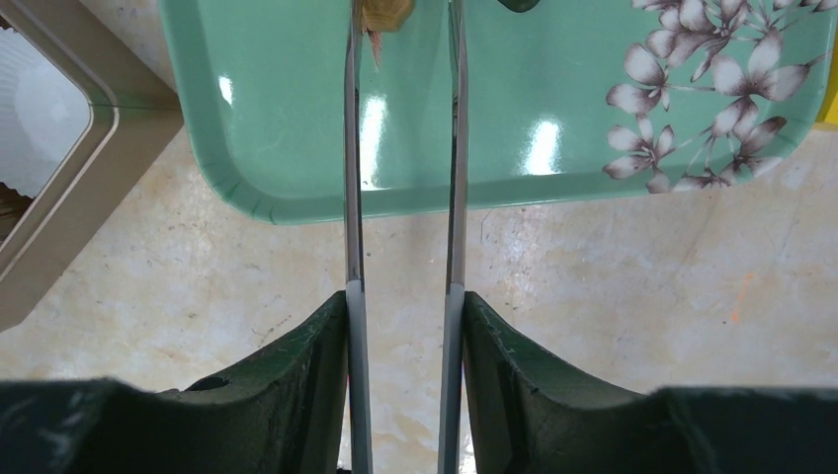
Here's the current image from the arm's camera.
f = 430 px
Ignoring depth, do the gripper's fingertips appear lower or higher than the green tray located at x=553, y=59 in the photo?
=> Lower.
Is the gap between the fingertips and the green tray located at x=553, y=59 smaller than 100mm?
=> No.
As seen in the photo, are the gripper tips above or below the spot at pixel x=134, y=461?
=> Above.
